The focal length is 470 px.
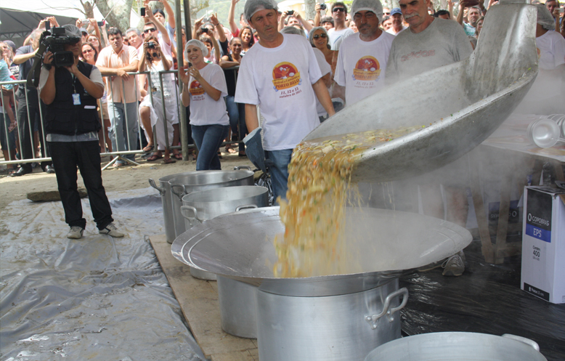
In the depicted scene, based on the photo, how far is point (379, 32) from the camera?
346cm

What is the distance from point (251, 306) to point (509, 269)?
1691 mm

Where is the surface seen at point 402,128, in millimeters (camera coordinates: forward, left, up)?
(2078, -531, 228)

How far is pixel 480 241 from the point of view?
11.2 ft

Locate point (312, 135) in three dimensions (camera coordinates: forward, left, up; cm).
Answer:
(224, -14, 21)

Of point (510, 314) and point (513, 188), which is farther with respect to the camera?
point (513, 188)

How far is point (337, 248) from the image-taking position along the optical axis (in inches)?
72.2

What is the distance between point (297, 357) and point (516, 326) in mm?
1312

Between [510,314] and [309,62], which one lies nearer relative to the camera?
[510,314]

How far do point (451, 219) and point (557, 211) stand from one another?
0.86 meters

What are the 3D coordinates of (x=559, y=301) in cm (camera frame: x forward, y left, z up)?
(244, -144, -63)

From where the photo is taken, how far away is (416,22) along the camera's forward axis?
3064 millimetres

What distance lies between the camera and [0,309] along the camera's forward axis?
2.79 metres

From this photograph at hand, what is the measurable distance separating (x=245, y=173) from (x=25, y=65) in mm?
5160

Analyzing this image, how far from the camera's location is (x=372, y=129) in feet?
7.14

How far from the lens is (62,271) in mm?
3387

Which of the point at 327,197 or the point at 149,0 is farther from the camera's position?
the point at 149,0

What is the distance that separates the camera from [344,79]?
3.62 m

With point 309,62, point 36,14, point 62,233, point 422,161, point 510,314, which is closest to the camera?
point 422,161

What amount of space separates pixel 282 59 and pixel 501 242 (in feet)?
6.09

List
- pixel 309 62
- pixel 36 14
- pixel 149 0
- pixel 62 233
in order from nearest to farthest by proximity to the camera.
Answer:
1. pixel 309 62
2. pixel 62 233
3. pixel 149 0
4. pixel 36 14

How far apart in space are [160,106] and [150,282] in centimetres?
497

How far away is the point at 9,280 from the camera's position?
10.4ft
